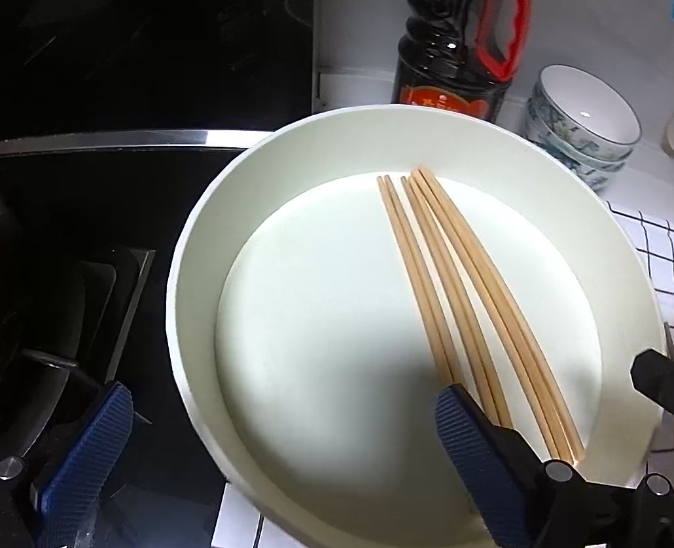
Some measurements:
[INFO] distance from the soy sauce bottle seen at (462,21) to the white plate seen at (200,257): 24cm
[INFO] more distant: pixel (50,486) or the soy sauce bottle seen at (462,21): The soy sauce bottle seen at (462,21)
[INFO] pixel (196,12) camera depth: 25cm
[INFO] lens-to-white plate seen at (200,257) distance: 20cm
[INFO] camera distance difference pixel (576,277) vs pixel (226,412): 8cm
